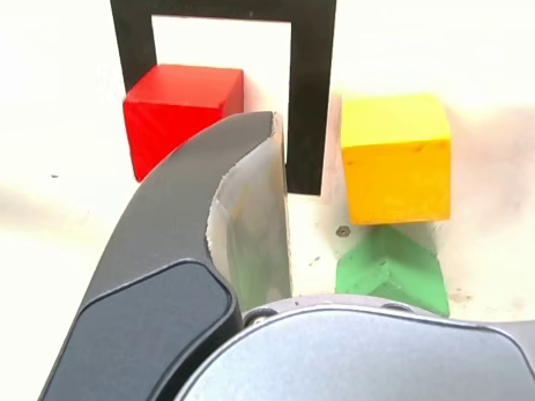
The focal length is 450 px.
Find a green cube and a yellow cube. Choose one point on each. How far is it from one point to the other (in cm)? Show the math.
Green cube: at (392, 269), depth ≈ 21.1 cm
Yellow cube: at (396, 158), depth ≈ 17.3 cm
Difference across the image ≈ 5.3 cm
Depth difference = 21.1 - 17.3 = 3.8 cm
Distance = √(difference across the image² + depth difference²) = √(5.3² + 3.8²) = 6.5 cm
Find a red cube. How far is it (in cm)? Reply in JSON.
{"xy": [183, 112], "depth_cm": 17.2}
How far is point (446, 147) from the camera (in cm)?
16.6
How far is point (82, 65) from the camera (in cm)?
21.4
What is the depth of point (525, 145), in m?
0.20
